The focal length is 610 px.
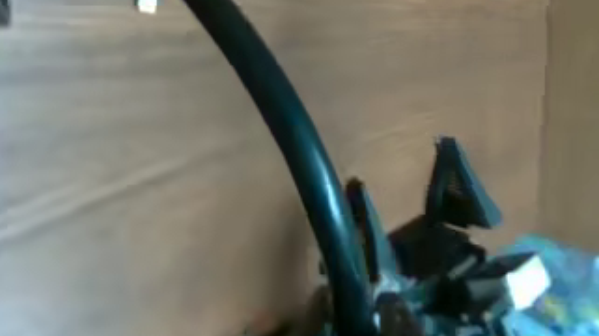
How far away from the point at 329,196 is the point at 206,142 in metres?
0.468

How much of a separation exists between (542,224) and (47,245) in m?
0.819

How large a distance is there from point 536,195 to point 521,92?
20.1cm

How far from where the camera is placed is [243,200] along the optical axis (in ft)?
1.939

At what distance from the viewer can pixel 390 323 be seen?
0.081 meters

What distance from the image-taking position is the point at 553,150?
3.198ft

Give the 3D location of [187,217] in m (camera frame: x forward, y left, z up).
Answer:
(0.555, 0.096, -0.042)

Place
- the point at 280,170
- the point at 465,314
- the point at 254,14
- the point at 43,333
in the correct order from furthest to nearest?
the point at 280,170 → the point at 254,14 → the point at 43,333 → the point at 465,314

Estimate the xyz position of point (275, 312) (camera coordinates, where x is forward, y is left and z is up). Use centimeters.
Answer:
(65.1, 2.3, -14.7)

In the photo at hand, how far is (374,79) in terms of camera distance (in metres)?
0.673

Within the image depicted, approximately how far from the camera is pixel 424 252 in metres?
0.474

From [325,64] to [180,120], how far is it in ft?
0.561

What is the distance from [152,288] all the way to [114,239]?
2.36 inches

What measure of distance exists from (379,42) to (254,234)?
25.0 centimetres

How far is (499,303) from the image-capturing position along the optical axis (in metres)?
0.392

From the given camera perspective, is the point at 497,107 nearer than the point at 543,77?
Yes

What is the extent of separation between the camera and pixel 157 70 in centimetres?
50.3

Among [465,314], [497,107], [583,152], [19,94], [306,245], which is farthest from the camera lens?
[583,152]

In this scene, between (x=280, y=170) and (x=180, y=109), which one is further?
(x=280, y=170)

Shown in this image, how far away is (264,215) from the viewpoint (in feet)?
2.010

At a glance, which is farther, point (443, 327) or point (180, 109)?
point (180, 109)

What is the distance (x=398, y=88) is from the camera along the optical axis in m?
0.703

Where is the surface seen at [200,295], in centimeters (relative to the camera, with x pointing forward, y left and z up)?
(58.3, 8.8, -11.5)
